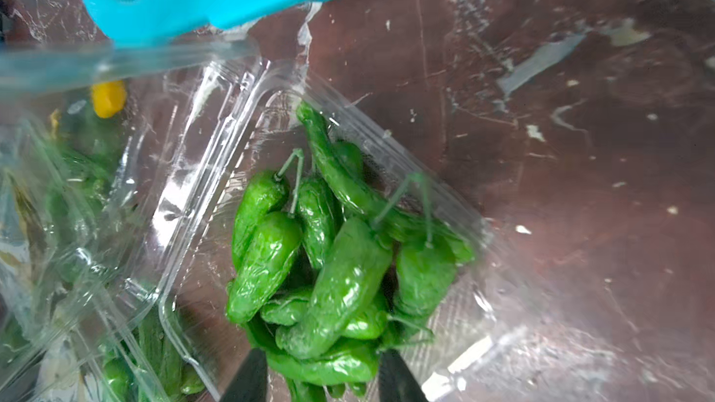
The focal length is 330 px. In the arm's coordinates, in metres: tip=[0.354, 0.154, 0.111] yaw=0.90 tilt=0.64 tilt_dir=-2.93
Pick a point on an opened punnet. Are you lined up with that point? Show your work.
Opened punnet: at (475, 335)
Going straight down, the gripper lands at: (387, 294)
Error right in the image ≈ 0.031 m
Error up in the image ≈ -0.028 m
Image right, in the arm's axes = (cos(yaw), sin(yaw)) = (cos(0.90), sin(0.90)) = (0.622, 0.783)
Image up, in the arm's axes = (-sin(yaw), cos(yaw)) = (-0.783, 0.622)
Move = error right × image right + error up × image up = 0.031 × (0.622, 0.783) + (-0.028) × (-0.783, 0.622) = (0.041, 0.007) m
Goal = tip + move = (0.354, 0.154) + (0.041, 0.007) = (0.395, 0.161) m
Length of the move = √(0.041² + 0.007²) = 0.042 m
Lined up (within 0.02 m)? 0.042 ≥ 0.02, so no
